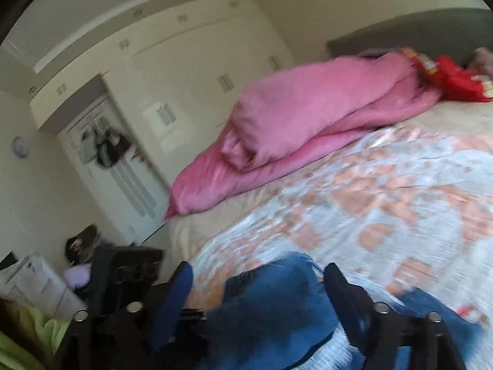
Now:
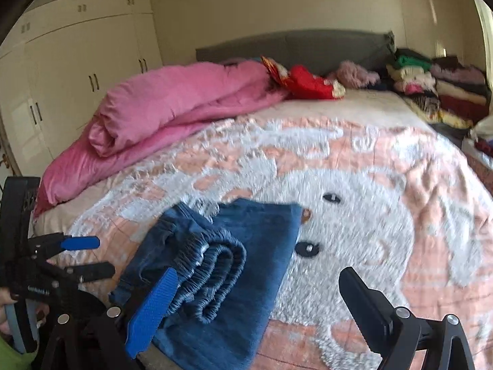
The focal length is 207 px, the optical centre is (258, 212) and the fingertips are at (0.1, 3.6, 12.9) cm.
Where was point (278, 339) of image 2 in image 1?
out of view
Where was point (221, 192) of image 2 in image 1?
[394, 261]
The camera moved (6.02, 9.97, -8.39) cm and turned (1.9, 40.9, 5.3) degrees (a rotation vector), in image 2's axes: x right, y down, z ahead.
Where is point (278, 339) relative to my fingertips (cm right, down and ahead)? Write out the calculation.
In image 1: out of view, so can't triangulate
Depth by eye ≈ 17.2 cm
Right of the camera ≈ 2.0 cm
Down from the camera ≈ 12.3 cm
Offset = (right, down, depth) - fingertips = (2.0, 12.3, 17.2) - (0.1, 3.6, 12.9) = (1.9, 8.7, 4.3) cm
Between the fingers? no
